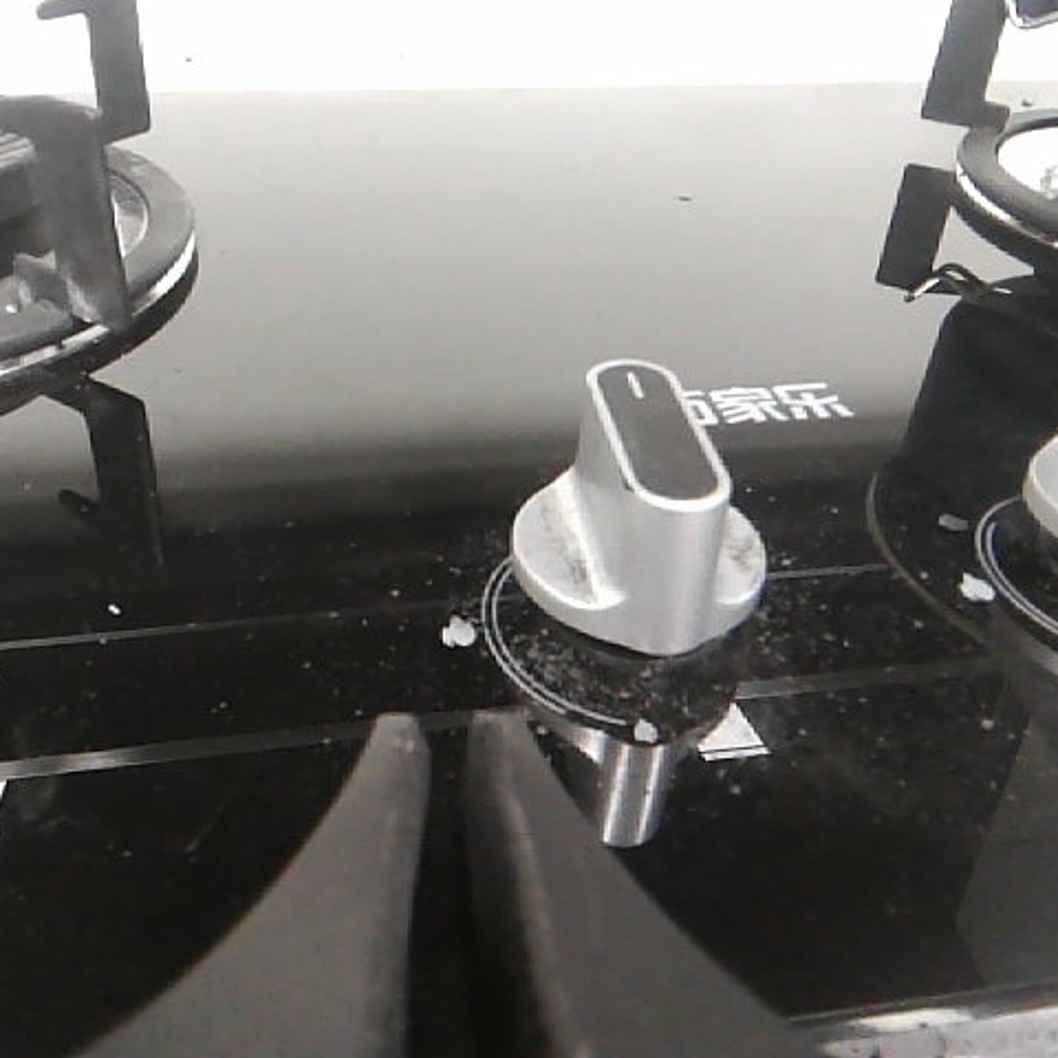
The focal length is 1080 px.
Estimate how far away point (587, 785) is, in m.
0.163
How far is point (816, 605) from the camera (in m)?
0.200
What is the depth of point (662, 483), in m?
0.158
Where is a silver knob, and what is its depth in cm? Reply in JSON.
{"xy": [633, 549], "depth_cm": 16.2}
